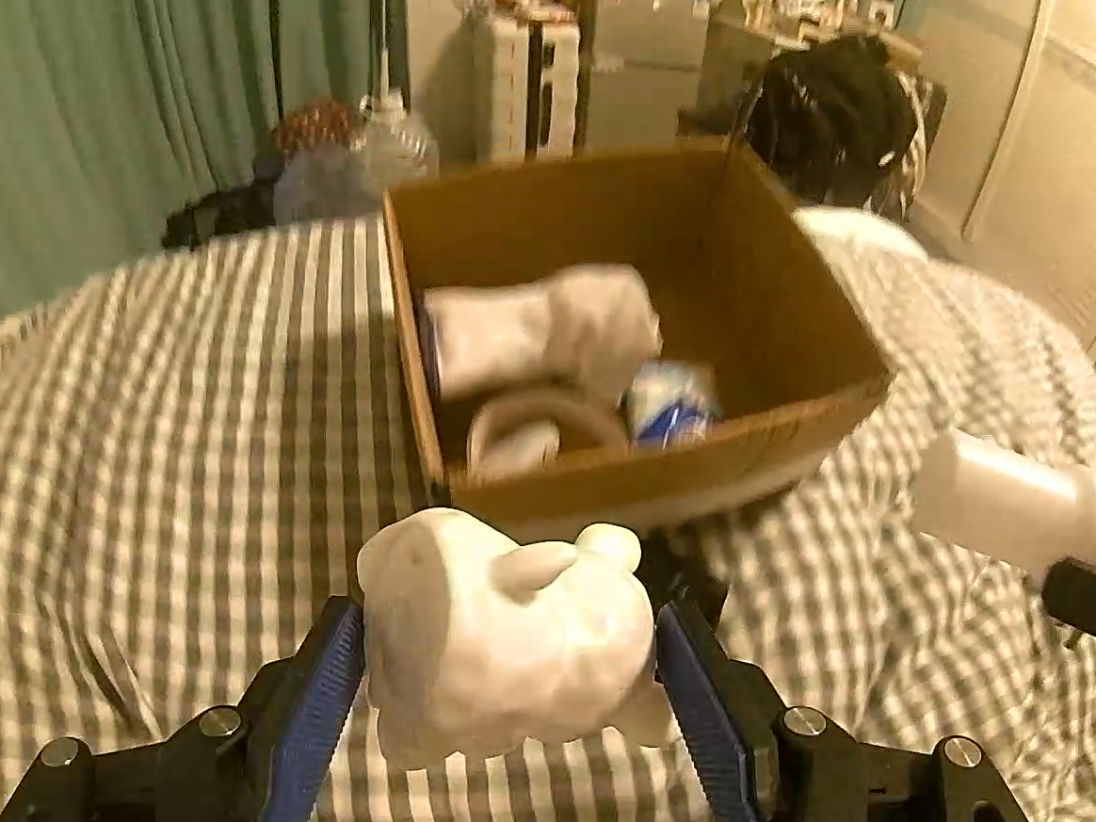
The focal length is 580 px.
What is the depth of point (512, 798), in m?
0.184
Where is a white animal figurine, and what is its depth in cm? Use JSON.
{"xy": [492, 642], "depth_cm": 9.2}
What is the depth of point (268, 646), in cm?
21.4
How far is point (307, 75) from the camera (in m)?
1.384
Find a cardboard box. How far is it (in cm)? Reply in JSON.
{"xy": [744, 294], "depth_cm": 28.1}
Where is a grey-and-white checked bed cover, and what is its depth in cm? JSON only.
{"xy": [120, 511], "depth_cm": 22.2}
